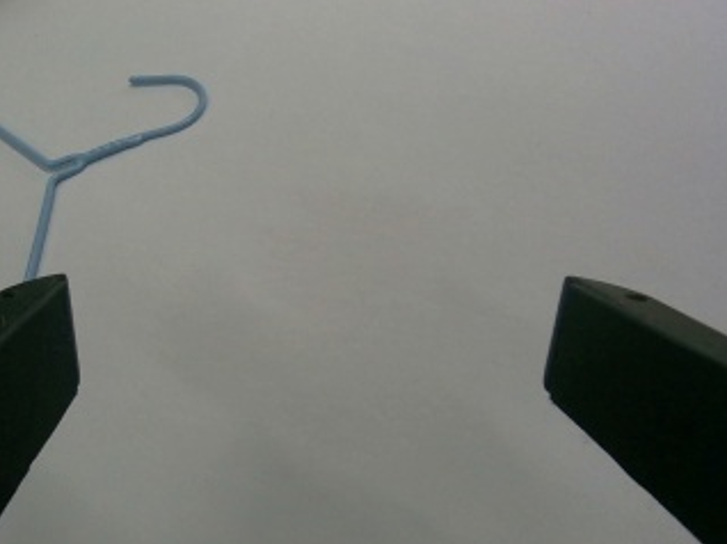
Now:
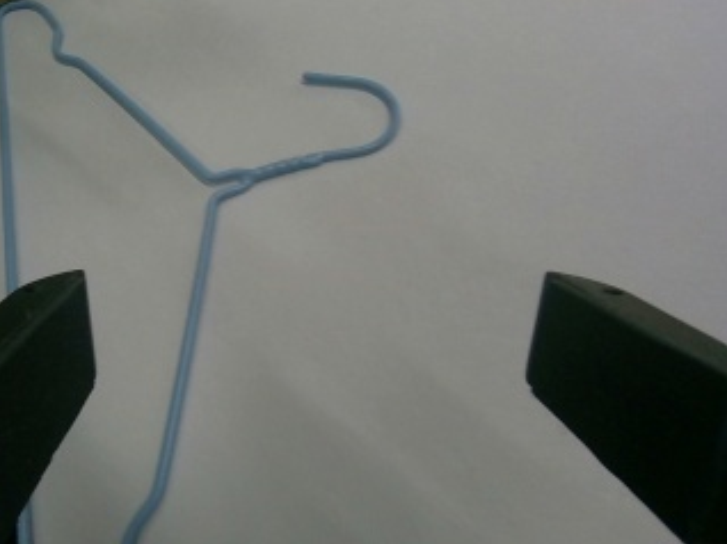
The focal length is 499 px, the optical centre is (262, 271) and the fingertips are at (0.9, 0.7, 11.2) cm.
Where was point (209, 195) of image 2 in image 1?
[48, 179]
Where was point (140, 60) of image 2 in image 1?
out of view
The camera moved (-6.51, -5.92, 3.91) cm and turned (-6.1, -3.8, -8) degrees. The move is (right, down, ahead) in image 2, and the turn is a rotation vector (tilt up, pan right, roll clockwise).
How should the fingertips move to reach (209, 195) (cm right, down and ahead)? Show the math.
Match in image 1: (48, 179)
Lens distortion: small
With the camera's turn undone = (48, 179) rotated by (6.1, 3.8, 8) degrees = (99, 99)
Shift in x = 99 − 209 = -110 px
Pixels from centre = 99 − 262 = -163 px
Depth = (focal length × move right − pixels from centre × move ahead) / shift = (499 × (-6.51) − (-163) × 3.91) / (-110) = (-3248.49 − (-637.33)) / (-110) = -2611.16 / (-110) = 23.7 cm
Right of the camera = (x − centre x) × depth / focal length = (209 − 262) × 23.7 / 499 = -2.5 cm
Down from the camera = (y − centre y) × depth / focal length = (195 − 271) × 23.7 / 499 = -3.6 cm
Offset = (right, down, depth) − fingertips = (-2.5, -3.6, 23.7) − (0.9, 0.7, 11.2) = (-3.4, -4.3, 12.5) cm
If I closed now, would that point be between the fingertips? no
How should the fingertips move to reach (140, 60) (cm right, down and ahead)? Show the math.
Match in image 1: out of view, so can't triangulate
Depth ≈ 28.7 cm
Right of the camera = (x − centre x) × depth / focal length = (140 − 262) × 28.7 / 499 = -7.0 cm
Down from the camera = (y − centre y) × depth / focal length = (60 − 271) × 28.7 / 499 = -12.1 cm
Offset = (right, down, depth) − fingertips = (-7.0, -12.1, 28.7) − (0.9, 0.7, 11.2) = (-7.9, -12.8, 17.5) cm
If I closed now, would that point be between the fingertips? no
